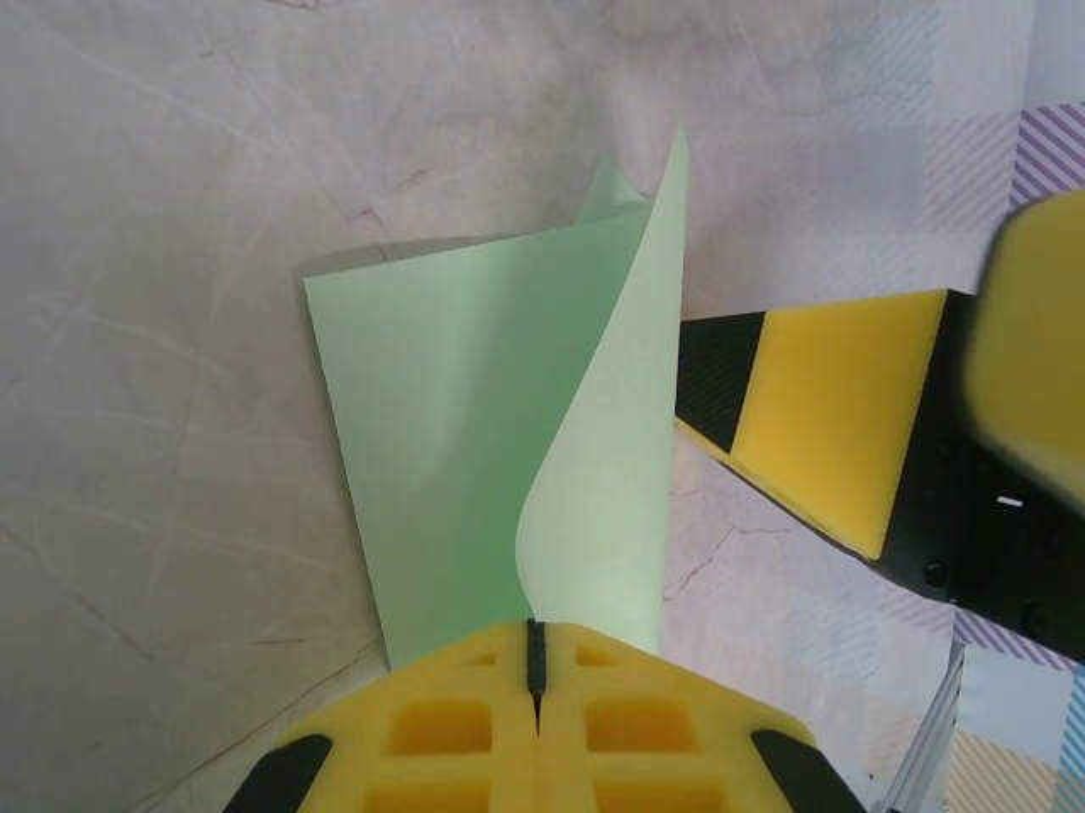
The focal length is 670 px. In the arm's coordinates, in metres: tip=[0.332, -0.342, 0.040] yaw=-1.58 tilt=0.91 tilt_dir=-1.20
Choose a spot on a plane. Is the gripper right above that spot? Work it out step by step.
Plane: at (460, 425)
Where the gripper would land: (474, 633)
Offset right in the picture ≈ 0.001 m
Offset up in the picture ≈ 0.032 m
Picture right, in the arm's axes = (cos(yaw), sin(yaw)) = (cos(-1.58), sin(-1.58)) = (-0.009, -1.000)
Picture up, in the arm's axes = (-sin(yaw), cos(yaw)) = (1.000, -0.009)
Move = offset right × picture right + offset up × picture up = 0.001 × (-0.009, -1.000) + 0.032 × (1.000, -0.009) = (0.032, -0.001) m
New position = tip + move = (0.332, -0.342) + (0.032, -0.001) = (0.364, -0.343) m
Length of the move = √(0.032² + (-0.001)²) = 0.032 m
Lined up (within 0.02 m)? 0.032 ≥ 0.02, so no
